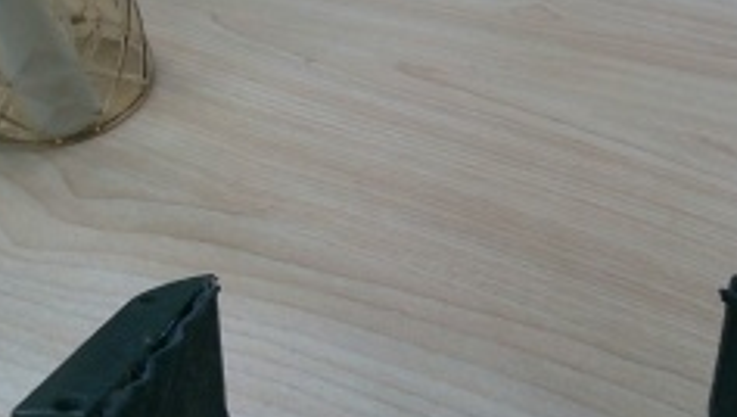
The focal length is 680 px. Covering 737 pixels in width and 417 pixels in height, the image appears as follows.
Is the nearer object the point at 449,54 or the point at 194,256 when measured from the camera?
the point at 194,256

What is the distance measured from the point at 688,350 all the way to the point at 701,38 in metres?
0.15

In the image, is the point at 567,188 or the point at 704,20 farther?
the point at 704,20

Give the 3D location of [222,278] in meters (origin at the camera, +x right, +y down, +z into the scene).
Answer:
(-0.044, 0.022, 0.207)

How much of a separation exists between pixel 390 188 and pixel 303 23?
4.22 inches

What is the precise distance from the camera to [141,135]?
25.6cm

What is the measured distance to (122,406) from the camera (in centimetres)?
6.7

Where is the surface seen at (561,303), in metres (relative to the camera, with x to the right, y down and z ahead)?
(0.056, 0.027, 0.191)

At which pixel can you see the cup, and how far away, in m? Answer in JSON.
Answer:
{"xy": [1, 14], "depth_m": 0.220}

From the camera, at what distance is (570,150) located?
0.23 meters

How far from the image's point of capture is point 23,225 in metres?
0.23

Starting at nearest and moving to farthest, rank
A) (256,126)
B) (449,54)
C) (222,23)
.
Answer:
(256,126)
(449,54)
(222,23)

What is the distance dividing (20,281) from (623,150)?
20.1 centimetres

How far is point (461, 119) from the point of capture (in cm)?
24.9

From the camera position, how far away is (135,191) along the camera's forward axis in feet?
0.77

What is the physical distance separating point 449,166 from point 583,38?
0.305 ft

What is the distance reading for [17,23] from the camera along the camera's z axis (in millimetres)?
223

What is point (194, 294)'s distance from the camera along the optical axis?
0.301 ft
